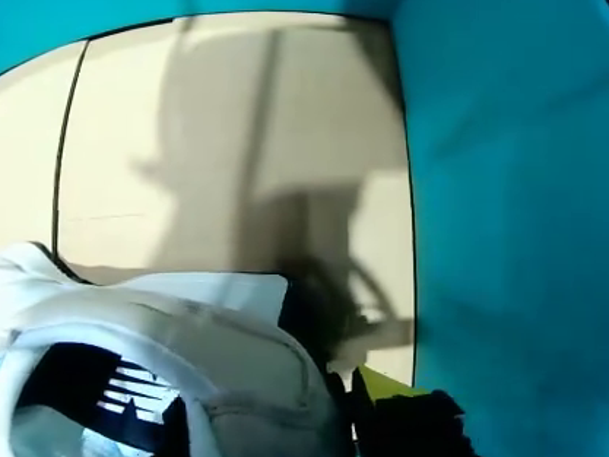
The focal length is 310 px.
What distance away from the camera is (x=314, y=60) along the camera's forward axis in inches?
6.63

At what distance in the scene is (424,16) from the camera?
0.431ft

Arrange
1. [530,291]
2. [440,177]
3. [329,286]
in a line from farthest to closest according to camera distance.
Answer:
1. [329,286]
2. [440,177]
3. [530,291]

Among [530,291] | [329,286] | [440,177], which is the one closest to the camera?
[530,291]

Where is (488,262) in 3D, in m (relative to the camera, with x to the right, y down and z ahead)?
(0.069, 0.012, 0.102)

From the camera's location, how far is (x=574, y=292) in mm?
60

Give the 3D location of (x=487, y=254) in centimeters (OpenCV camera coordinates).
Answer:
(6.9, 0.9, 10.3)

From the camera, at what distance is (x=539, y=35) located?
62mm

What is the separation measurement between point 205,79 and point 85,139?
82 millimetres

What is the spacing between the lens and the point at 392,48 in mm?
175

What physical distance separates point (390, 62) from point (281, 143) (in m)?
0.092

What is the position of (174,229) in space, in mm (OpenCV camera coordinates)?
(-68, 0, 152)

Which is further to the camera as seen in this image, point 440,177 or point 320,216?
point 320,216

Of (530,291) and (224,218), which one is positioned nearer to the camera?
(530,291)

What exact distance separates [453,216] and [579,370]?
0.284 feet

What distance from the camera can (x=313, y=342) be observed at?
15.5 cm

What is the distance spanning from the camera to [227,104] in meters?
0.160

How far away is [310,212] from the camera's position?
0.161 meters

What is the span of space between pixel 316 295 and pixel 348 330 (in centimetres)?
2.6

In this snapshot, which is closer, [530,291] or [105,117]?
[530,291]

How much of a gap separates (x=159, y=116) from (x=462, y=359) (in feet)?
0.654

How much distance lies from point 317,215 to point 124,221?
0.106m

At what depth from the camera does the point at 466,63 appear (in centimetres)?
10.5
